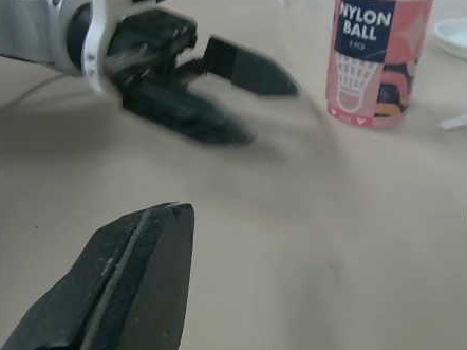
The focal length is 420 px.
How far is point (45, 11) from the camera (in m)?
0.249
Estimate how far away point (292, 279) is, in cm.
19.2
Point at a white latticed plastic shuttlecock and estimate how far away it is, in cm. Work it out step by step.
Location: (356, 74)
Edge pixels: (344, 109), (357, 59)
Size in pixels = √((357 - 344)² + (109 - 59)²) = 52 px
True size ≈ 3.9 cm
Distance = focal length × true size / size in pixels = 420 × 3.9 / 52 = 31.5 cm
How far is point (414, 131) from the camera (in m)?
0.309
